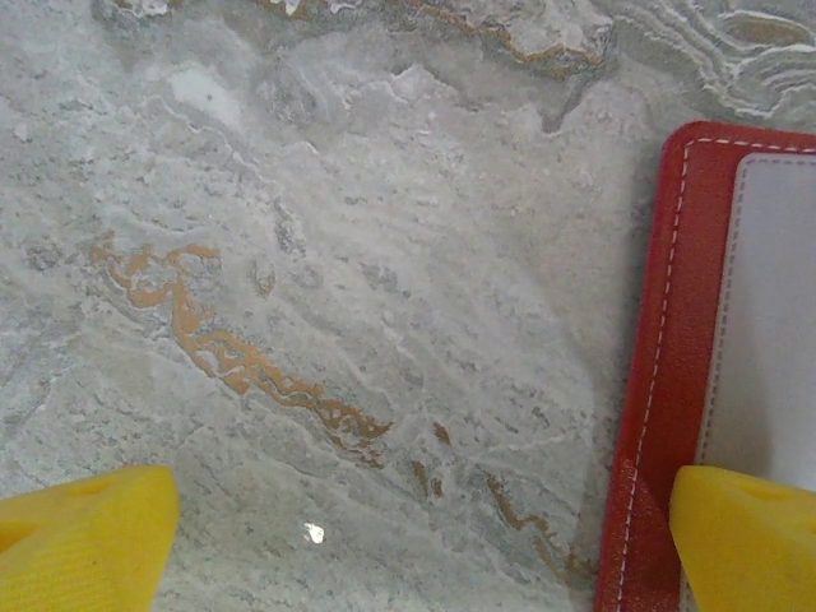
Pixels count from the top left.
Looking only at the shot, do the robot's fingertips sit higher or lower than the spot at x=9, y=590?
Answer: Higher.
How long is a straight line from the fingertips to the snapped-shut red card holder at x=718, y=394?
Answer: 5.9 centimeters.
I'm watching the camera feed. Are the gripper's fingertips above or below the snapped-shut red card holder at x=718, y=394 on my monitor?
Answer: Below.
